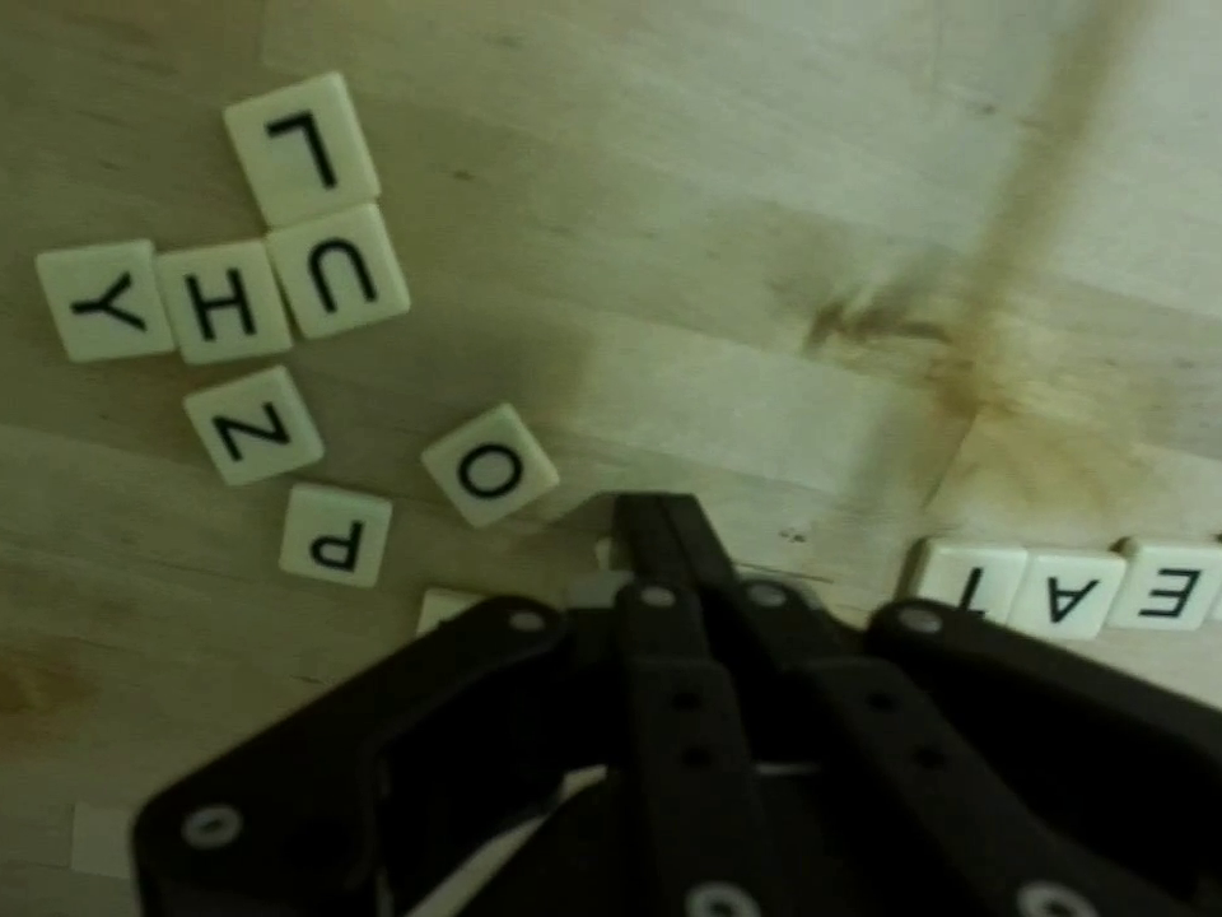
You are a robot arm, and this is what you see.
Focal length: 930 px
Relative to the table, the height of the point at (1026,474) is 0.00 m.
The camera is 0.15 m above the table.
